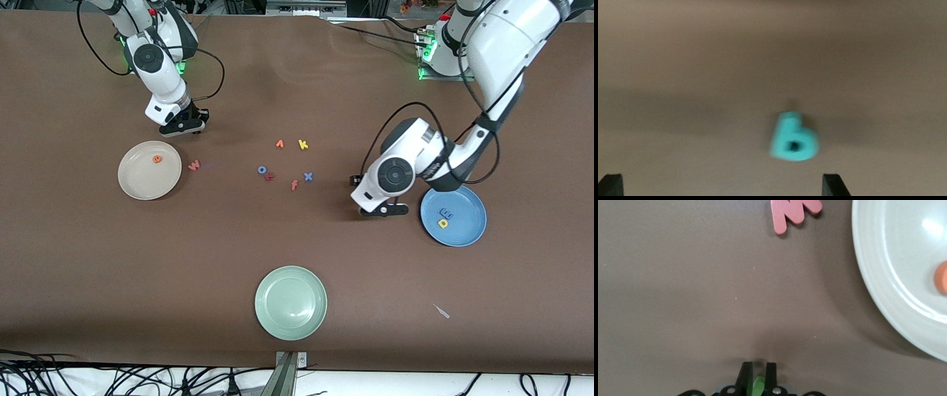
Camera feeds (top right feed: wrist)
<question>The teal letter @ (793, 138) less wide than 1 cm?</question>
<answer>no</answer>
